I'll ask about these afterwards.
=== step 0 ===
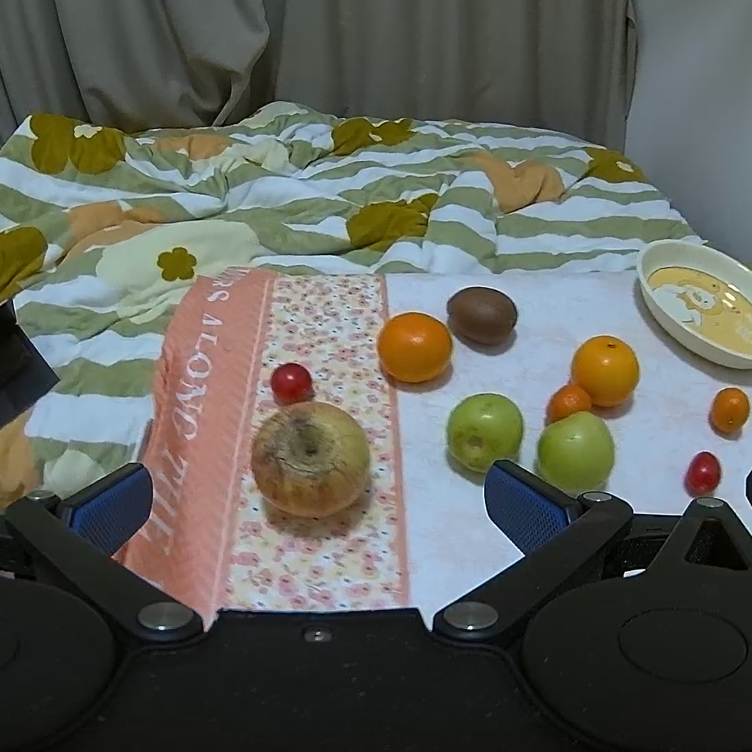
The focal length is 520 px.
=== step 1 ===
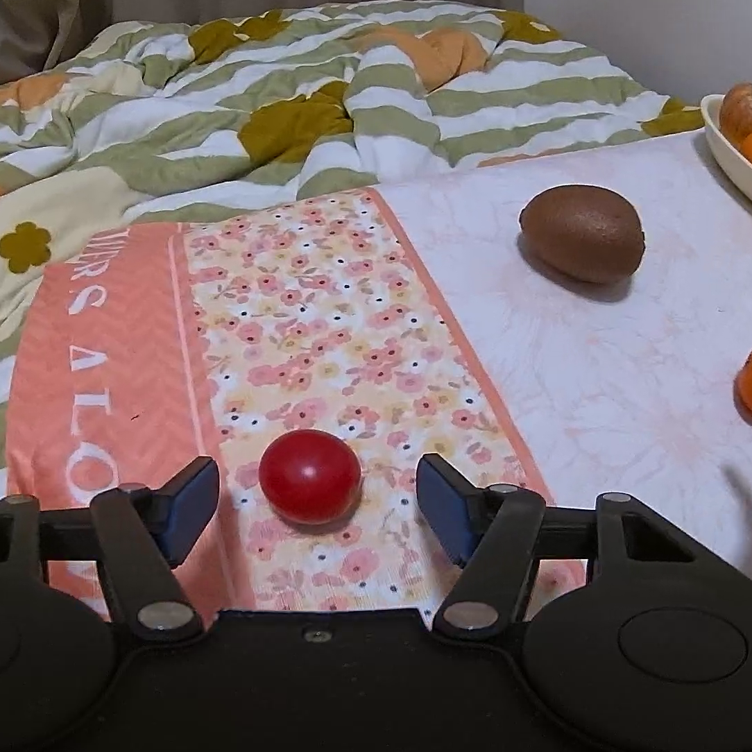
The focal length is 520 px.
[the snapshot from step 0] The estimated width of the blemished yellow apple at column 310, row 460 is 7 centimeters.
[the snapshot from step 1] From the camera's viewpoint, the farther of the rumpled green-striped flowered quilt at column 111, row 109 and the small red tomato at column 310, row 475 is the rumpled green-striped flowered quilt.
